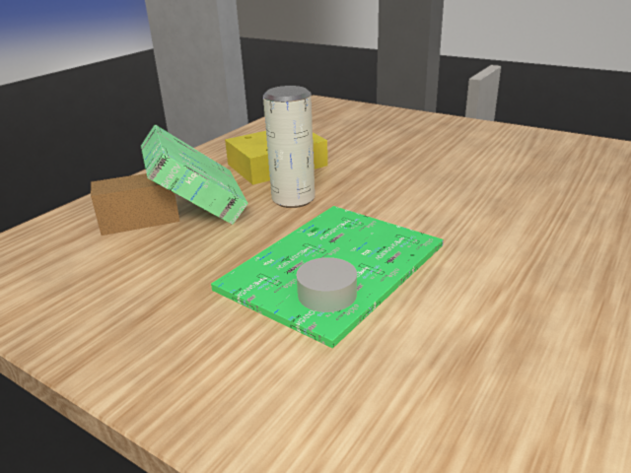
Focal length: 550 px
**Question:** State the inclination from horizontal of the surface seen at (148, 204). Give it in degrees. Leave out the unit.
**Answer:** 90

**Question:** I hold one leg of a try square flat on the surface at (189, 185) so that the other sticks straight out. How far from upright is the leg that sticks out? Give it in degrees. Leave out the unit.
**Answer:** 90

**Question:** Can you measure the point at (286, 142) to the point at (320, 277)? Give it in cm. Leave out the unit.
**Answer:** 20

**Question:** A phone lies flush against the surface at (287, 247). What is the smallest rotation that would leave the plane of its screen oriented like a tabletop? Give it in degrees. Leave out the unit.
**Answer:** 0

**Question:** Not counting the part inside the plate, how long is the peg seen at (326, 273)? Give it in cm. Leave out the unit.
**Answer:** 2

